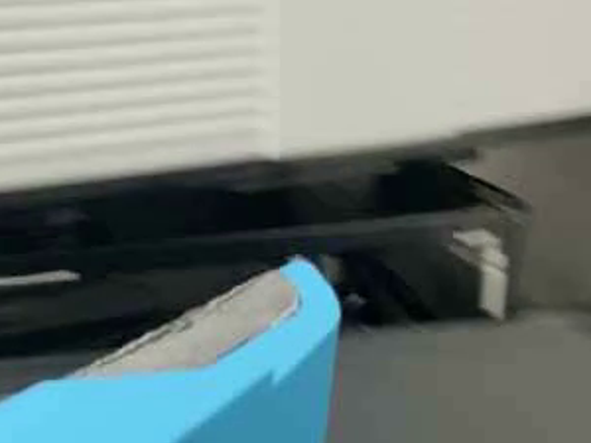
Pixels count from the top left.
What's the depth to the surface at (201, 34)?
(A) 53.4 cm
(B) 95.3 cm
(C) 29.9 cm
(C) 29.9 cm

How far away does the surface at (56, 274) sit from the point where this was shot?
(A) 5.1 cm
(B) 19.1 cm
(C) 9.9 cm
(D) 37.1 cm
(D) 37.1 cm

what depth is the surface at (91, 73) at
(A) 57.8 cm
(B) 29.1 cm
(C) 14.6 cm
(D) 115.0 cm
(B) 29.1 cm

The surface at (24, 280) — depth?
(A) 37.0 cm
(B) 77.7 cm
(A) 37.0 cm

